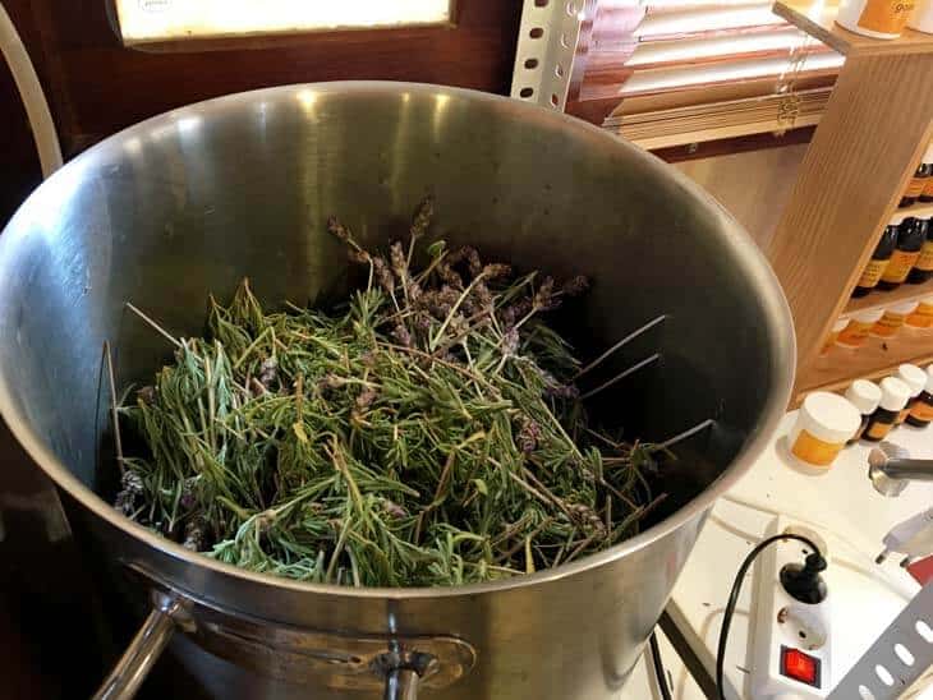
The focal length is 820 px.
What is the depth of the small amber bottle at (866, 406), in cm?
100.4
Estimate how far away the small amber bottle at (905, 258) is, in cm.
104.2
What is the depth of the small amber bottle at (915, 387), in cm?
104.3
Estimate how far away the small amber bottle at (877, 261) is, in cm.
102.1
